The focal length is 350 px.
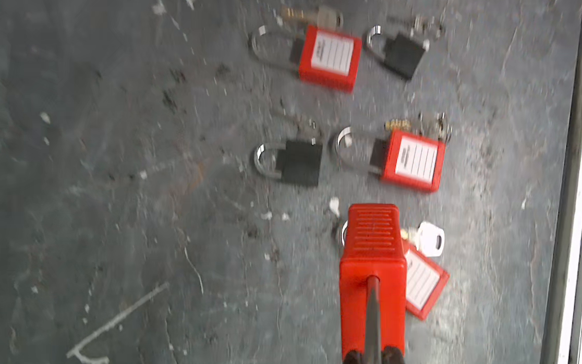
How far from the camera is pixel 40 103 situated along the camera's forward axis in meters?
0.304

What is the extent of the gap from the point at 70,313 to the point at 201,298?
81 mm

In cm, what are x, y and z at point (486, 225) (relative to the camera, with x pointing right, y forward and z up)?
(16.3, 26.6, -3.4)

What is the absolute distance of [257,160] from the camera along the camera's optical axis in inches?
11.16

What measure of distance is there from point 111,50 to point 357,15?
0.198 meters

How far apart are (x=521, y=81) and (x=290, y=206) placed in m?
0.237

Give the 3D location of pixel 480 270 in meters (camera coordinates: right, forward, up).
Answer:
(0.154, 0.260, -0.068)

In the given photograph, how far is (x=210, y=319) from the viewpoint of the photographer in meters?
0.269

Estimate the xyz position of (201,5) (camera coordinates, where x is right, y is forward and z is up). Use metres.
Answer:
(-0.070, 0.313, 0.136)

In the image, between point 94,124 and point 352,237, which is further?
point 94,124

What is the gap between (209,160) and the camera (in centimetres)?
29.0

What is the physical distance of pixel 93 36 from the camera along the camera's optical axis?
31.2cm

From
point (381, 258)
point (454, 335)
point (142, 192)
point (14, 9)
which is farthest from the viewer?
point (14, 9)

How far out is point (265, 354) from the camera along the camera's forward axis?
0.860 ft

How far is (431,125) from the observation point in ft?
0.928

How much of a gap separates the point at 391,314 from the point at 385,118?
21.0 centimetres

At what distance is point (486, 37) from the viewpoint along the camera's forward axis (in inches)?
11.63

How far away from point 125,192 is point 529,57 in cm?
35.9

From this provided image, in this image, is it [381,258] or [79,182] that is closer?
[381,258]

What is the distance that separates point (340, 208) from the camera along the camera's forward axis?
0.909 ft

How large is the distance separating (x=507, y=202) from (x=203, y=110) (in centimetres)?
26.0

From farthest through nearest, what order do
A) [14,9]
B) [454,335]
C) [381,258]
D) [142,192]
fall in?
1. [14,9]
2. [142,192]
3. [454,335]
4. [381,258]

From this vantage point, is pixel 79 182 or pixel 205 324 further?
pixel 79 182
